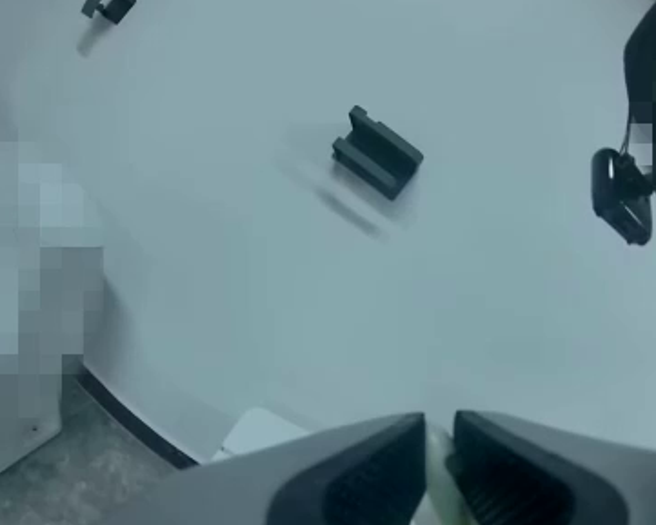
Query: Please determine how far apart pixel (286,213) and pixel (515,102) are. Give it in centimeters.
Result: approximately 60.0 cm
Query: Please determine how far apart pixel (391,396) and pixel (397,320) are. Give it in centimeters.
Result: approximately 19.6 cm
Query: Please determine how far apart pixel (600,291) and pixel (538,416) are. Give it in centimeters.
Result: approximately 40.1 cm
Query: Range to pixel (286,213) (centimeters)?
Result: approximately 62.9 cm
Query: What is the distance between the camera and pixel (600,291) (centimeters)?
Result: approximately 46.7 cm
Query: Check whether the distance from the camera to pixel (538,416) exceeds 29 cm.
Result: yes
